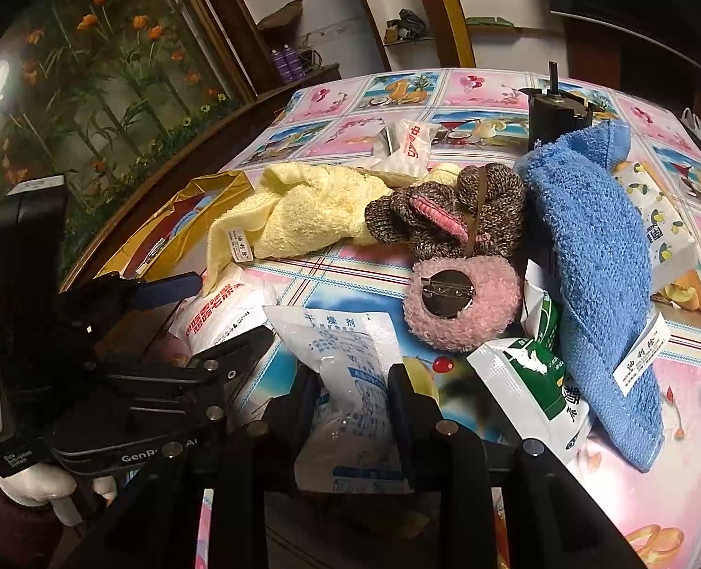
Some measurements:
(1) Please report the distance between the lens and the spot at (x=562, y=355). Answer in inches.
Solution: 3.4 in
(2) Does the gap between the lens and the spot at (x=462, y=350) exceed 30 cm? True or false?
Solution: False
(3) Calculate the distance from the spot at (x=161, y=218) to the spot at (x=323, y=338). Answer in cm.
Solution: 36.6 cm
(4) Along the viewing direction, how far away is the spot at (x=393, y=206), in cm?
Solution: 14.3 cm
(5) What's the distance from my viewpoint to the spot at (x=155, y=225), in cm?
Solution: 33.8 cm
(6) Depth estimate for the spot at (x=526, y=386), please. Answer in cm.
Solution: 8.1 cm
